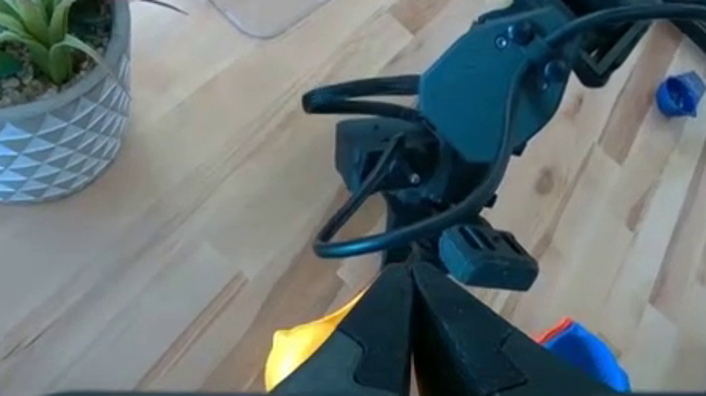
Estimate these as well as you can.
| depth of the spot at pixel [193, 233] | 37.6 cm |
| the spot at pixel [642, 257] depth value | 53.1 cm |
| the spot at pixel [597, 125] to the spot at pixel [642, 257] straight line | 15.4 cm |
